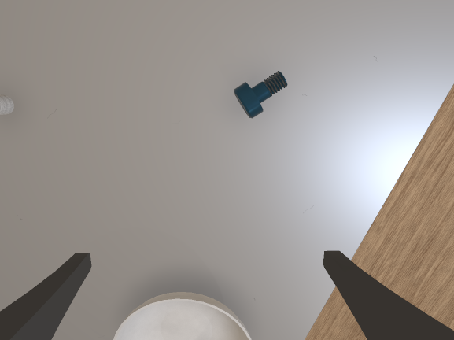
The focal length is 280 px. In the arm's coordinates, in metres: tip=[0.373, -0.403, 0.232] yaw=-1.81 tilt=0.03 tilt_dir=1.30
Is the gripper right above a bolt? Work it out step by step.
Bolt: pixel (259, 93)
Spot straight below the gripper: (210, 148)
Gap right in the image ≈ 0.052 m
Gap up in the image ≈ 0.065 m
Image right, in the arm's axes = (cos(yaw), sin(yaw)) = (cos(-1.81), sin(-1.81)) = (-0.237, -0.972)
Image up, in the arm's axes = (-sin(yaw), cos(yaw)) = (0.972, -0.237)
Move = gap right × image right + gap up × image up = 0.052 × (-0.237, -0.972) + 0.065 × (0.972, -0.237) = (0.051, -0.066) m
Goal = tip + move = (0.373, -0.403) + (0.051, -0.066) = (0.424, -0.469) m
Length of the move = √(0.051² + (-0.066)²) = 0.083 m
Lined up (within 0.02 m)? 0.083 ≥ 0.02, so no
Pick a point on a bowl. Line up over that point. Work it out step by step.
Bowl: pixel (182, 327)
Spot straight below the gripper: (210, 148)
Gap right in the image ≈ -0.044 m
Gap up in the image ≈ -0.264 m
Image right, in the arm's axes = (cos(yaw), sin(yaw)) = (cos(-1.81), sin(-1.81)) = (-0.237, -0.972)
Image up, in the arm's axes = (-sin(yaw), cos(yaw)) = (0.972, -0.237)
Move = gap right × image right + gap up × image up = -0.044 × (-0.237, -0.972) + (-0.264) × (0.972, -0.237) = (-0.246, 0.105) m
Goal = tip + move = (0.373, -0.403) + (-0.246, 0.105) = (0.127, -0.298) m
Length of the move = √((-0.246)² + 0.105²) = 0.267 m
Lined up before the move (within 0.02 m)? 0.267 ≥ 0.02, so no
